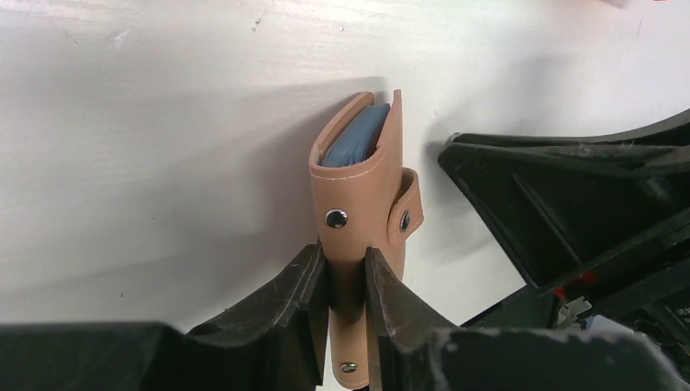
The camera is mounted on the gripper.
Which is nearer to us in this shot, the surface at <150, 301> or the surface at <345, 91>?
the surface at <150, 301>
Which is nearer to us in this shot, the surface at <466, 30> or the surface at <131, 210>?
the surface at <131, 210>
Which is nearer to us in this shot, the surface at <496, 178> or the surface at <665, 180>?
the surface at <665, 180>
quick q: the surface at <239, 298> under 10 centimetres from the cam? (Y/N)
N
